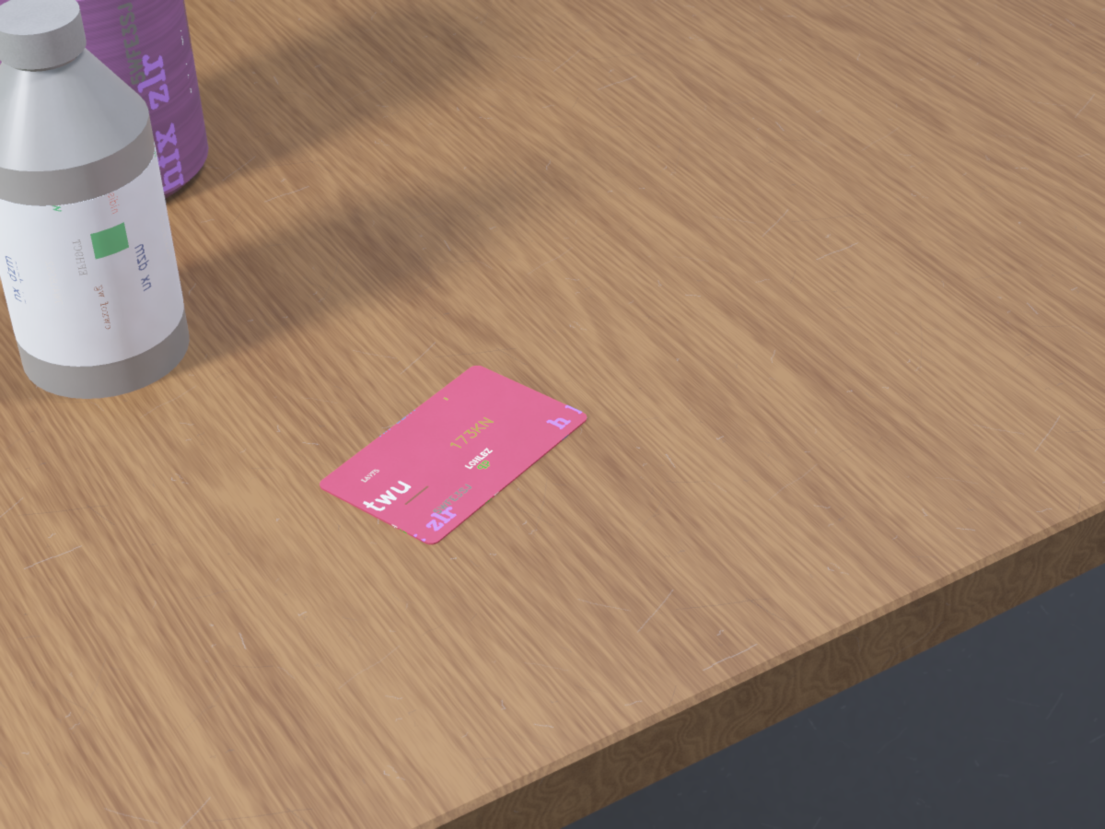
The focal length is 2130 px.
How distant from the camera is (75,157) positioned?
2.376ft

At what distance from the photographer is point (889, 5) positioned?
3.273 ft

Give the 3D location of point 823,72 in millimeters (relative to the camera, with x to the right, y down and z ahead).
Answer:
(121, -153, 951)

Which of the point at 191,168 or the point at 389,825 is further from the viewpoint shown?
the point at 191,168

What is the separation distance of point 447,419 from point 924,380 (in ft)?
0.570

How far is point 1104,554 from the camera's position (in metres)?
0.729

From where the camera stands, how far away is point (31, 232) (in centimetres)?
73.9

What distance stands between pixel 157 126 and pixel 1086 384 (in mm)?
381

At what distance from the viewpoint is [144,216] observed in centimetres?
75.4

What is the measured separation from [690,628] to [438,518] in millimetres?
100

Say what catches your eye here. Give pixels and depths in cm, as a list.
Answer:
- card (453, 454): 74.8 cm

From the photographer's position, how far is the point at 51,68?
721 mm

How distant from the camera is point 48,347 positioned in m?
0.772

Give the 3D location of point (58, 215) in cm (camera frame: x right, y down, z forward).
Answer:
(-17.0, -6.9, 73.4)

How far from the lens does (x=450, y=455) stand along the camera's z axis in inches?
29.42

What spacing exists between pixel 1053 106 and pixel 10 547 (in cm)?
48.1

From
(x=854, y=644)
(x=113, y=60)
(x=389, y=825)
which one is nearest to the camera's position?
(x=389, y=825)

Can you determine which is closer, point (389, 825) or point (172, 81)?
point (389, 825)
